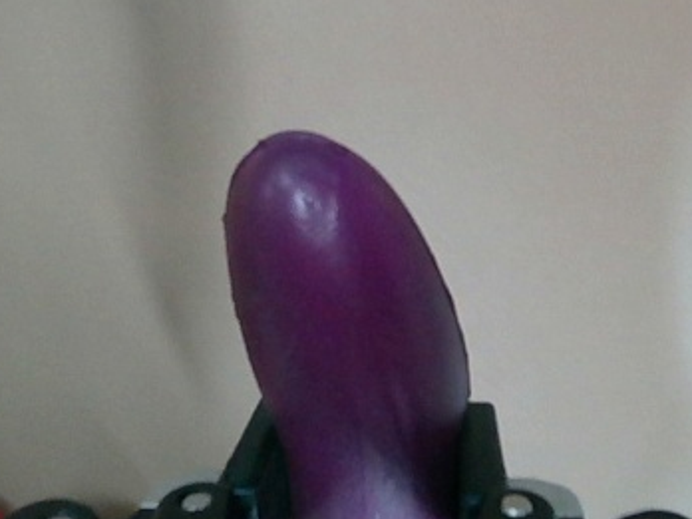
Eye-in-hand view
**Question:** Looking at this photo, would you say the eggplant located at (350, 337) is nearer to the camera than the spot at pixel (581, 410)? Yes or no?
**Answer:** yes

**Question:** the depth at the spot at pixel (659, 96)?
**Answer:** 410mm

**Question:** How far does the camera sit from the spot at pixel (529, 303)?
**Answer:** 440mm

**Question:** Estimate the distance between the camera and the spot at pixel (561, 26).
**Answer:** 390mm

